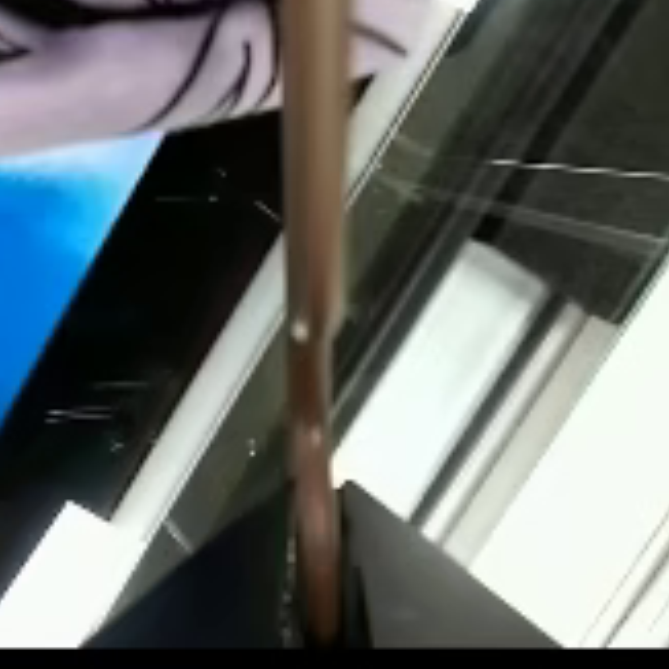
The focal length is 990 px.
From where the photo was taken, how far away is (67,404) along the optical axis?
0.854 feet

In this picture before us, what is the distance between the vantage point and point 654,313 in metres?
0.259

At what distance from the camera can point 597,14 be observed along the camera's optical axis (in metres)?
0.248

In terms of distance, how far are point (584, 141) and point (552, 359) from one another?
0.194 feet

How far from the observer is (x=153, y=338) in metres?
0.260

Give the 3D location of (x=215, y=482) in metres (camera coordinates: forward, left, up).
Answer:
(0.271, 0.033, -0.041)

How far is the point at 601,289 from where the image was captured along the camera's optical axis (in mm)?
254

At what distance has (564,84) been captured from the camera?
0.249m

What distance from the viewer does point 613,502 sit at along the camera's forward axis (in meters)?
0.275

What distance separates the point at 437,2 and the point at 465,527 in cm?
14.0

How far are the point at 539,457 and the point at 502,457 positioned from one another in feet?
0.035

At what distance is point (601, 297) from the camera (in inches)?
10.04

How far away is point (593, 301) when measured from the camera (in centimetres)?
25.6

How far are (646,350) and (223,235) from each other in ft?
0.375

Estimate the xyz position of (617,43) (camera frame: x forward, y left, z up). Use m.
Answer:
(0.244, -0.069, 0.071)

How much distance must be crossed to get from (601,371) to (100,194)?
0.138 metres

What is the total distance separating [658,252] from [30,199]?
158 millimetres

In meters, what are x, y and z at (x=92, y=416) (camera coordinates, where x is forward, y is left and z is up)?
(0.262, 0.065, -0.022)
